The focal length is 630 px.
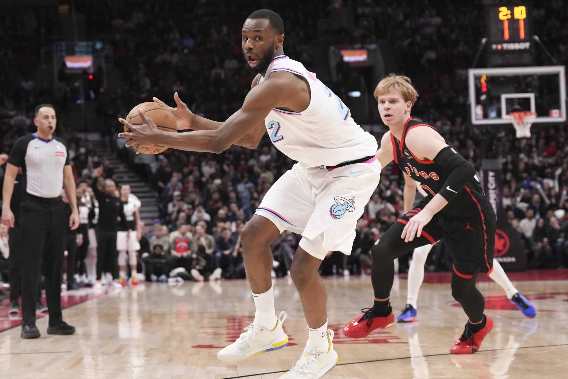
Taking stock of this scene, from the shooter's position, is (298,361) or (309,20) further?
(309,20)

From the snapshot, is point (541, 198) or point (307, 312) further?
point (541, 198)

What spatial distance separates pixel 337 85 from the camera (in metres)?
21.6

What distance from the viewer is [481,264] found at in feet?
14.5

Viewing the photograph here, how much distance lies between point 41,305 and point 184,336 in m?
2.92

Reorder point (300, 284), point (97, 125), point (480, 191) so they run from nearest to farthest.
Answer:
1. point (300, 284)
2. point (480, 191)
3. point (97, 125)

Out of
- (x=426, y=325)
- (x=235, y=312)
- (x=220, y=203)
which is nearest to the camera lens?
(x=426, y=325)

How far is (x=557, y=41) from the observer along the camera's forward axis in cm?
2228

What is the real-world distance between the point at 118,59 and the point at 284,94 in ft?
67.4

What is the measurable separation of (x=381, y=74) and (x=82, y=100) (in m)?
10.6

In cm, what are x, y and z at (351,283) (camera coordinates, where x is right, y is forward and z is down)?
(116, 1085, 162)

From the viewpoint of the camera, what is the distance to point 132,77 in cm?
2170

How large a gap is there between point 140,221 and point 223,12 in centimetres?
1459

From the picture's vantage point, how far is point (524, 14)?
36.2 ft

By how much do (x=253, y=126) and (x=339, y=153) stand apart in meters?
0.66

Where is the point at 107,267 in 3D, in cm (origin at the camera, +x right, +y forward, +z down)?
(-315, 1123, 139)

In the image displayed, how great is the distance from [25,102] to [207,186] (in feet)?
26.4

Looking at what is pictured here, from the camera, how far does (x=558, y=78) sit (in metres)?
11.3

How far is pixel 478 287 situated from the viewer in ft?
30.7

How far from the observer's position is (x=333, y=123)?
11.8 ft

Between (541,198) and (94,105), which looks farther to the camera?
(94,105)

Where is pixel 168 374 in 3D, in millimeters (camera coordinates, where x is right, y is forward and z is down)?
(-707, 3865, 1139)

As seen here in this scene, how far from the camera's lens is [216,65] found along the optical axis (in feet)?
73.3
